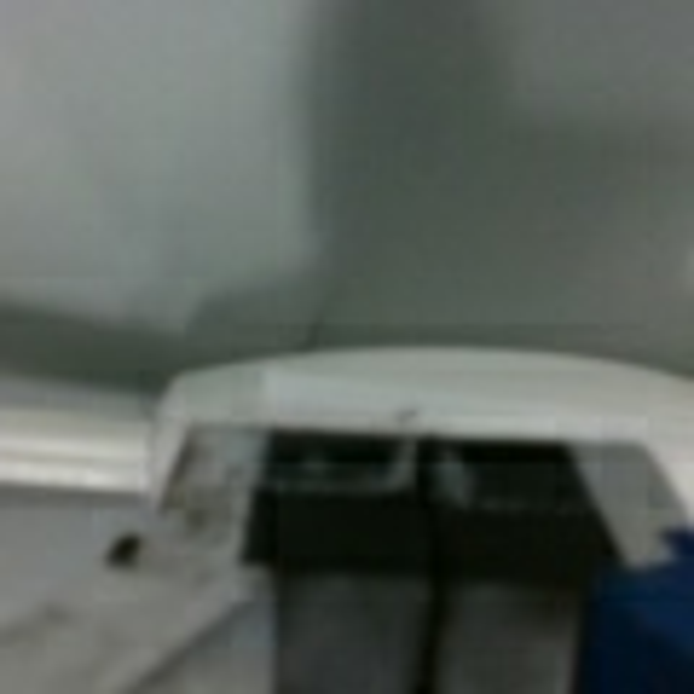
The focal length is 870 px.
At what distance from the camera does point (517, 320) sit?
0.083 metres

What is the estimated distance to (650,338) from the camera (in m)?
0.085

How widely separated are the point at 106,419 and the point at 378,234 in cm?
2.9

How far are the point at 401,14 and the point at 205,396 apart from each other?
35mm

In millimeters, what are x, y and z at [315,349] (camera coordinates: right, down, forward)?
(-6, -3, 83)

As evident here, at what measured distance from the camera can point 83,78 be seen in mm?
73

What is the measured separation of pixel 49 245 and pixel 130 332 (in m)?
0.010

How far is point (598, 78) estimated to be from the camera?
0.244 ft

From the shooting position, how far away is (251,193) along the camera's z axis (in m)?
0.077

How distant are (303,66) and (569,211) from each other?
27 millimetres

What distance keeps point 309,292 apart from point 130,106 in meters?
0.022

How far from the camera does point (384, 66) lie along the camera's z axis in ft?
0.241

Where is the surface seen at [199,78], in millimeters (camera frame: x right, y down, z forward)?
(-14, -25, 74)

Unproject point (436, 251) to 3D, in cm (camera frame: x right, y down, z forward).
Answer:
(0.6, -1.2, 8.0)

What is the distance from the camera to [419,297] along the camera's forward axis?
0.082 metres

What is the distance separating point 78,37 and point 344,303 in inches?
1.23

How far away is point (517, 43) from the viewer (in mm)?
73

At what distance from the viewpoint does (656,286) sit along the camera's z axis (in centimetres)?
8.2
